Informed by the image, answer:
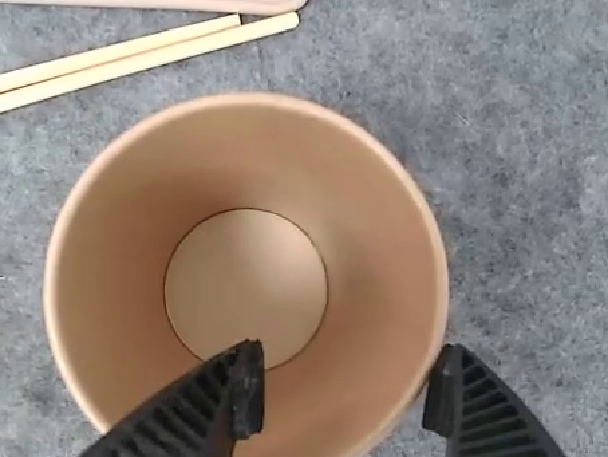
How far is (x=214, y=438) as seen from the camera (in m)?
0.101

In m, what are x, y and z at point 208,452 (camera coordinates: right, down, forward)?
(-0.016, 0.036, 0.096)

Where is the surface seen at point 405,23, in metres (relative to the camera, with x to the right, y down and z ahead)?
(0.038, -0.077, 0.234)

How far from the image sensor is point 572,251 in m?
0.232

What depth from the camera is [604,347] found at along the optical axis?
0.755 ft

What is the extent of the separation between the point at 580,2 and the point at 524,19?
0.082 ft

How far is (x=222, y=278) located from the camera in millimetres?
195

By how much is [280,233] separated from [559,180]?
115 millimetres

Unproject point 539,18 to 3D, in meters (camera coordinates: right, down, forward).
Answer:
(0.092, -0.082, 0.241)

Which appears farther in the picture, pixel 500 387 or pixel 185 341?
pixel 185 341

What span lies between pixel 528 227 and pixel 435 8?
0.091 metres

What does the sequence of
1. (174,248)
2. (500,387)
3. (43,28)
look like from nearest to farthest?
(500,387), (174,248), (43,28)

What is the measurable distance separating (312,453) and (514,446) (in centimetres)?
4.7

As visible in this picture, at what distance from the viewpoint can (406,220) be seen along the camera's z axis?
133 millimetres

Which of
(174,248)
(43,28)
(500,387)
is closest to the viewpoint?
(500,387)

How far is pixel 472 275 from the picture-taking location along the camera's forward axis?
8.93 inches

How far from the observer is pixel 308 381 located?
169 mm

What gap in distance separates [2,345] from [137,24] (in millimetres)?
121

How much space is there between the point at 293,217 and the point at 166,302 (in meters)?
0.049

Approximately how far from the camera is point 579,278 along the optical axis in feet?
0.760

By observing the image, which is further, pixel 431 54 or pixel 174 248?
pixel 431 54

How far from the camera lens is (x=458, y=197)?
229 mm
